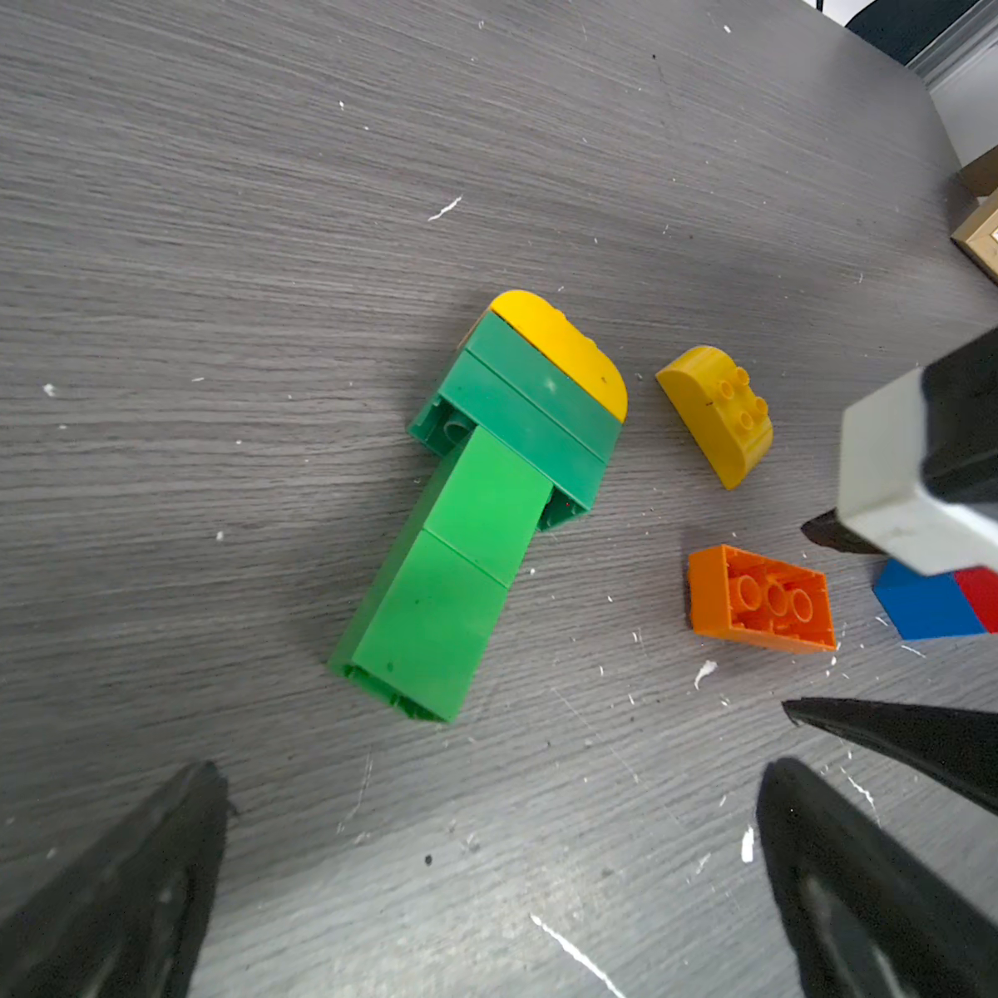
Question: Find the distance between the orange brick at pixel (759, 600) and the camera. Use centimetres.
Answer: 22.8 cm

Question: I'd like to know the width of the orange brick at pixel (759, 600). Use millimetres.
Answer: 34 mm

